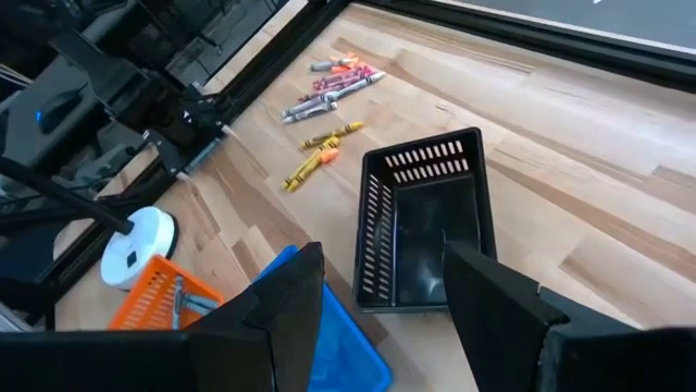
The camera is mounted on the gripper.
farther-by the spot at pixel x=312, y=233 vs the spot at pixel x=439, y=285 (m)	0.095
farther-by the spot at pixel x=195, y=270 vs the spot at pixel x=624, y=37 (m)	0.127
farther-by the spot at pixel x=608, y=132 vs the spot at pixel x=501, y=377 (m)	0.234
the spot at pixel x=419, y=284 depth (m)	0.318
